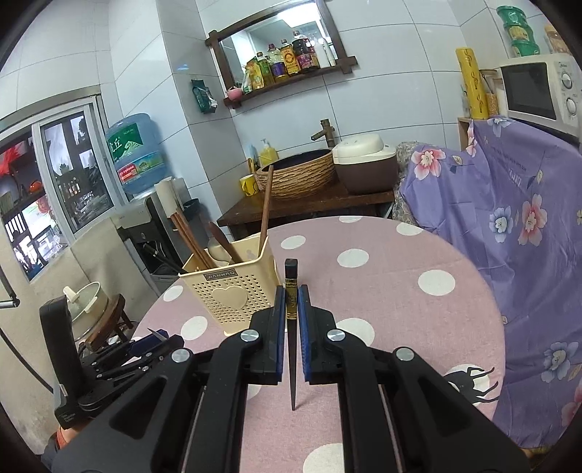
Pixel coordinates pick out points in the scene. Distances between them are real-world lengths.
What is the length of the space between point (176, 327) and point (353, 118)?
3.893 feet

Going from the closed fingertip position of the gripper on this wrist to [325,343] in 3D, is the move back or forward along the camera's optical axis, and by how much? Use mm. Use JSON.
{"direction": "back", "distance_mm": 53}

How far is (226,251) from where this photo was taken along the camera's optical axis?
347 millimetres

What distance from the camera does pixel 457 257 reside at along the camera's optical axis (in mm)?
360

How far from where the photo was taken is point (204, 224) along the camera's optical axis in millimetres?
1169

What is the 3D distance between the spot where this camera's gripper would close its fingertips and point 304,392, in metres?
0.212

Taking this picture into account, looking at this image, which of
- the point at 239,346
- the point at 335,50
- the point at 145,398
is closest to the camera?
the point at 145,398

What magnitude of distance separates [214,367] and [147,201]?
0.999 metres

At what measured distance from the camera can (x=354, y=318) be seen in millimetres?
338

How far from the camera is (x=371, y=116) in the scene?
1.005 m

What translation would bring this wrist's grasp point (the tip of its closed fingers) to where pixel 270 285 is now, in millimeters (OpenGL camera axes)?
(-30, -34, -181)

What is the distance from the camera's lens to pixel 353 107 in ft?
3.305

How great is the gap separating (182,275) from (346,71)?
1148mm

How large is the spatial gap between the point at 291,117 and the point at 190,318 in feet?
3.641

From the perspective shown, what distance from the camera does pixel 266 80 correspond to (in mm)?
973

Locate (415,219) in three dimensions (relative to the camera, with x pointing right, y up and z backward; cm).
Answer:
(43.5, 5.3, -69.9)

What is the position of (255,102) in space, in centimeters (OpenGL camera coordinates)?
(-20.7, 77.3, -112.6)

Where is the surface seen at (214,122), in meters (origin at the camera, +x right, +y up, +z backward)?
(-0.416, 0.614, -1.060)

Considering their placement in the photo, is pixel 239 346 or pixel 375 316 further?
pixel 375 316

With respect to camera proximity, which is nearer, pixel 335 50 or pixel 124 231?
pixel 335 50

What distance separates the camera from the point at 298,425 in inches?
8.00

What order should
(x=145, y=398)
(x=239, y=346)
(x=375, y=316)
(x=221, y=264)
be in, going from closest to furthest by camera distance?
(x=145, y=398) → (x=239, y=346) → (x=375, y=316) → (x=221, y=264)

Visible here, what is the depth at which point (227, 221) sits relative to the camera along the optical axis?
1019mm

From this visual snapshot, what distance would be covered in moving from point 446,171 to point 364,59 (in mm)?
742

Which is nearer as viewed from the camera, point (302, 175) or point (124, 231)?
point (302, 175)

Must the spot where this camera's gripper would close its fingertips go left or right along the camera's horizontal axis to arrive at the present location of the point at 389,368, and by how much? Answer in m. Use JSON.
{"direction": "right", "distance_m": 0.033}

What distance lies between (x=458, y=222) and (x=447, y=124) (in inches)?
26.46
